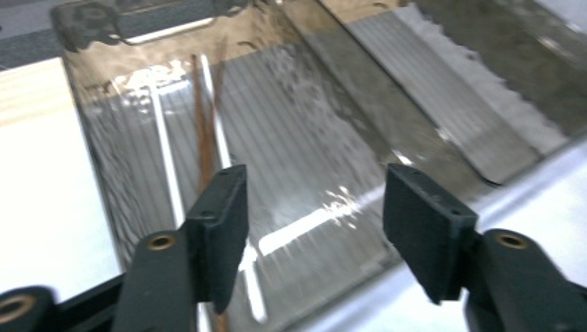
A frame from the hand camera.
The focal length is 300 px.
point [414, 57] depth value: 333 mm
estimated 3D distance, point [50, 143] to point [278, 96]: 195 mm
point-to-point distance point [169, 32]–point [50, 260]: 203 mm
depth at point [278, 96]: 283 mm
